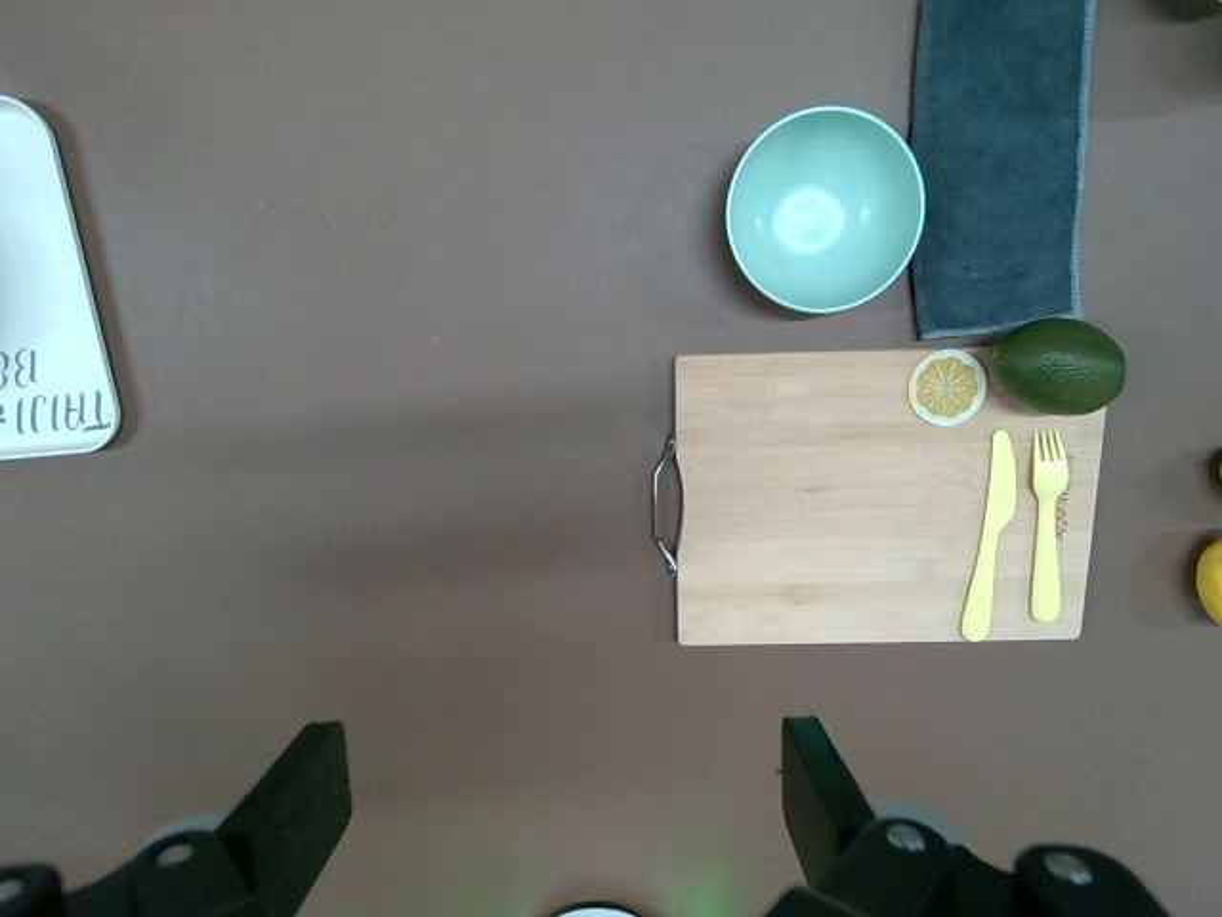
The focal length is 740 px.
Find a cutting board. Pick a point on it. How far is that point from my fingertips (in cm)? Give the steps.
Where the fingertips would meet: at (566, 730), depth ≈ 16.4 cm
Cutting board: at (833, 511), depth ≈ 58.1 cm
Forward = object depth - fingertip depth = 58.1 - 16.4 = 41.7 cm
Right of the fingertips ≈ 18.3 cm
Down from the fingertips ≈ -2.1 cm
Total distance = sqrt(forward^2 + right^2 + down^2) = sqrt(41.7^2 + 18.3^2 + (-2.1)^2) = 45.6 cm
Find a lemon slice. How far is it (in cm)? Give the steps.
Pixel: (948, 386)
Edges: (909, 387), (986, 387)
Apparent size = 986 - 909 = 77 px
True size ≈ 5.8 cm
Distance = focal length * true size / apparent size = 740 * 5.8 / 77 = 55.7 cm
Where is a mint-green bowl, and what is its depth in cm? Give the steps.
Pixel: (825, 205)
Edges: (825, 107), (825, 312)
Apparent size = 312 - 107 = 205 px
True size ≈ 13.6 cm
Distance = focal length * true size / apparent size = 740 * 13.6 / 205 = 49.1 cm
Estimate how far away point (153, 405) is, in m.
0.586
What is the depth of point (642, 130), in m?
0.534
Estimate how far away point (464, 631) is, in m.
0.619
